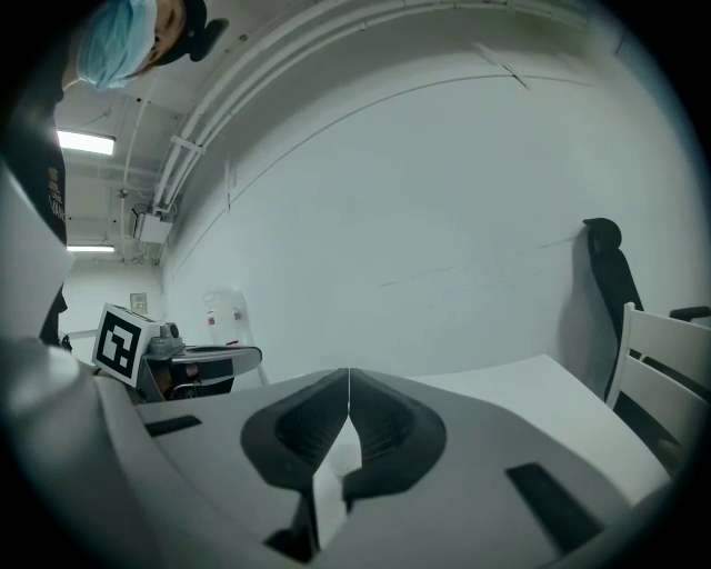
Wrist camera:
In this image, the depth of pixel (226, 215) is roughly 130 cm.
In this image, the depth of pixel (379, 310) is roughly 76 cm.
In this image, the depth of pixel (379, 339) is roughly 77 cm.
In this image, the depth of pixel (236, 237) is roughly 122 cm.
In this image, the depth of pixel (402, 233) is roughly 71 cm.
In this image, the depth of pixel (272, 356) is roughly 108 cm.
